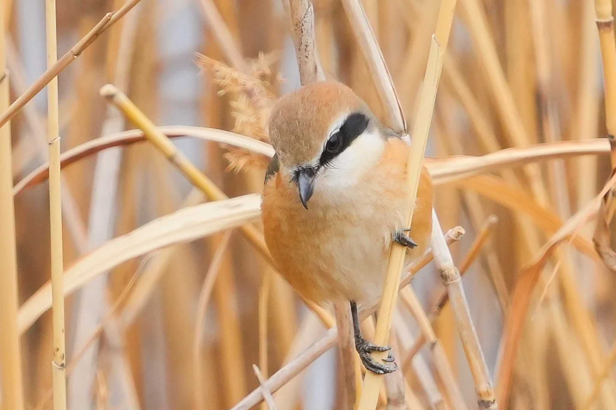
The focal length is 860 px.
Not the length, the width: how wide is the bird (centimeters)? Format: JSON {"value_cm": 5.9}
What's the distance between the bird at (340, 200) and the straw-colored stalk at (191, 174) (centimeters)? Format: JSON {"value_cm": 7.5}
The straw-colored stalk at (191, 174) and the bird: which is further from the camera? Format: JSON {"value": "straw-colored stalk"}
